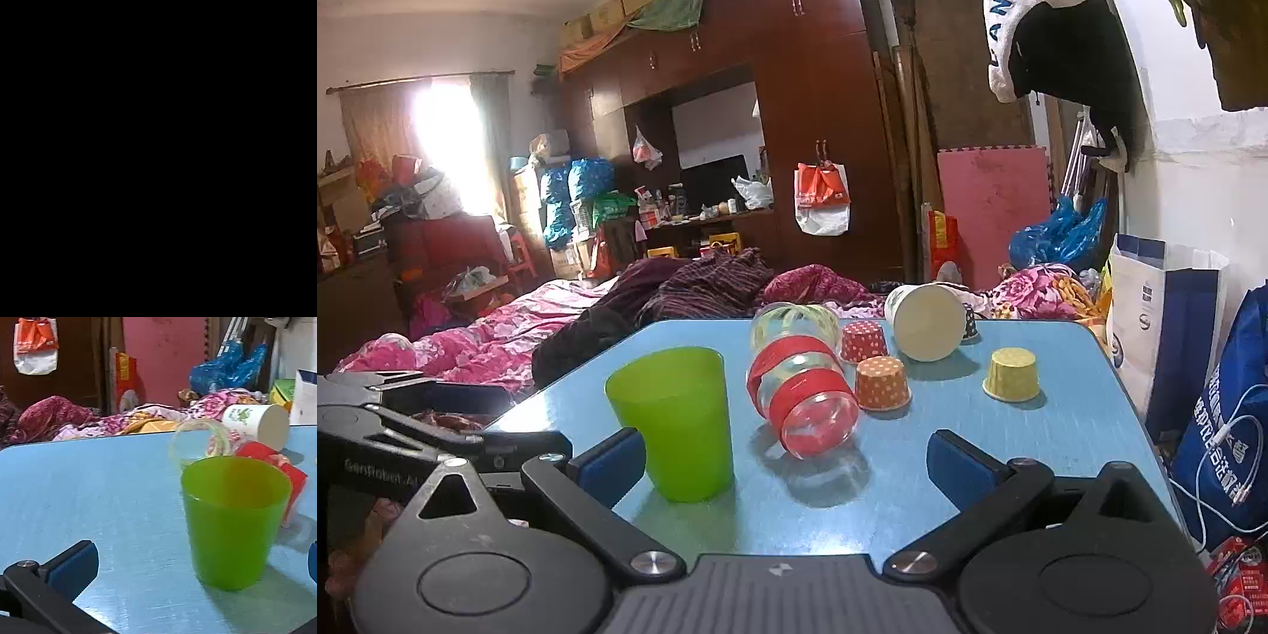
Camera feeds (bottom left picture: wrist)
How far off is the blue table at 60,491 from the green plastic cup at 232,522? approximately 238mm
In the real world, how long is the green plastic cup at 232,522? approximately 100mm
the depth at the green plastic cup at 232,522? approximately 198mm
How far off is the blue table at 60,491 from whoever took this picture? approximately 353mm
